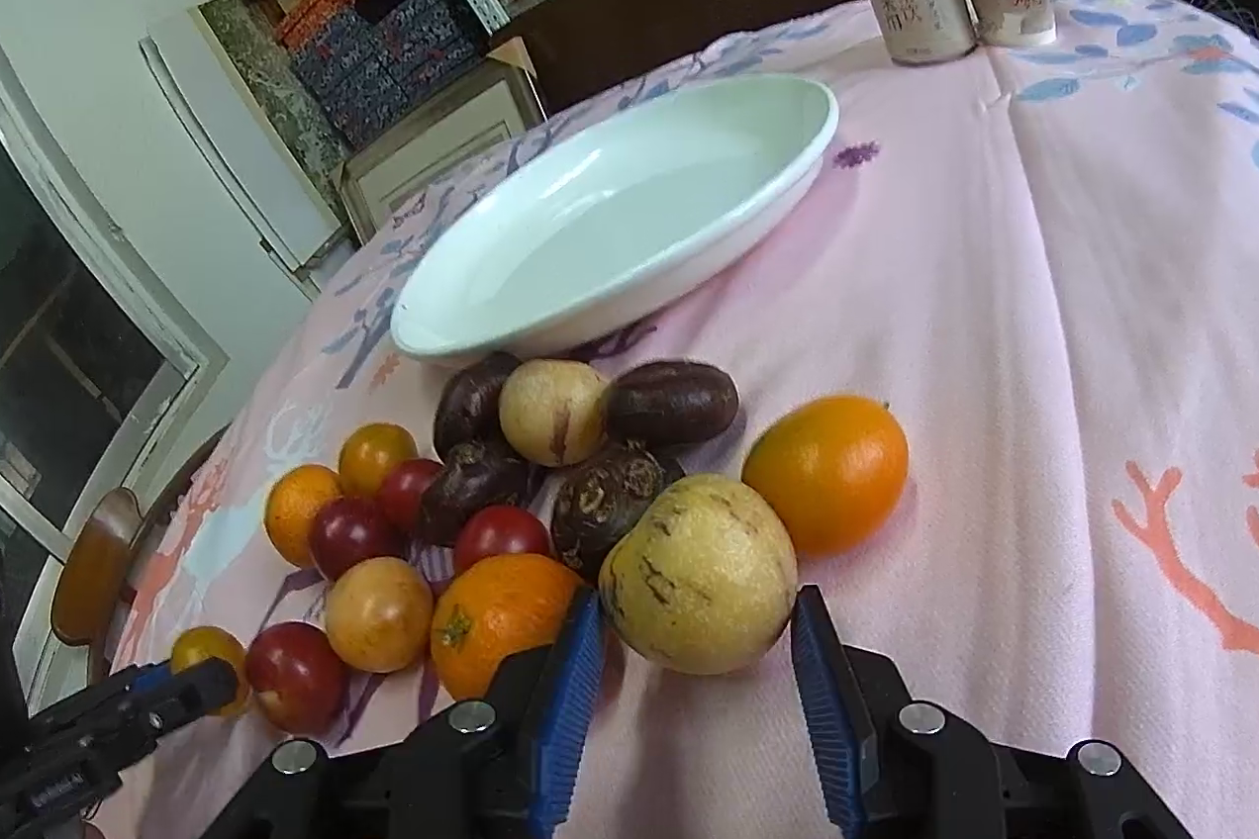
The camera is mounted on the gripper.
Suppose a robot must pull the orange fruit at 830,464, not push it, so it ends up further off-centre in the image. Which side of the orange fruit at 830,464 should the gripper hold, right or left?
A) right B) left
A)
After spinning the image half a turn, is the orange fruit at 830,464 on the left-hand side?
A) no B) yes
B)
